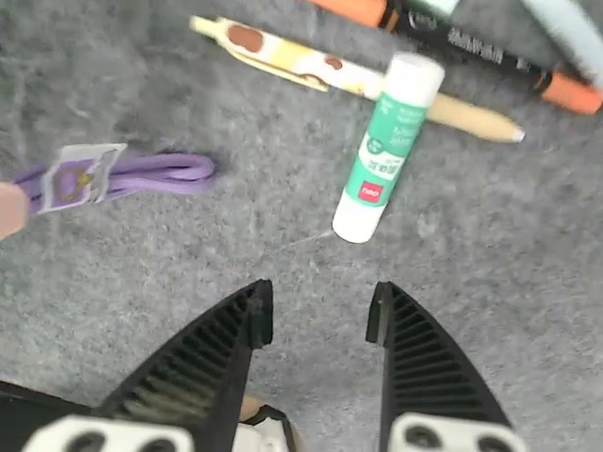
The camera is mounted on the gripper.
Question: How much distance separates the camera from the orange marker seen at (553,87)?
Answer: It's roughly 18 centimeters from the lens.

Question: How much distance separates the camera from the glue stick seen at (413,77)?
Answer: It's roughly 16 centimeters from the lens.

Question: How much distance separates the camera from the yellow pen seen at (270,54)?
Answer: It's roughly 18 centimeters from the lens.

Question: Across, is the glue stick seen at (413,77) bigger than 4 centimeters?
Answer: no

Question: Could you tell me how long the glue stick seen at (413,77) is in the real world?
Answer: Maybe 8 centimeters.

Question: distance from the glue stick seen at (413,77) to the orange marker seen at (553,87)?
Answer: It's about 7 centimeters.

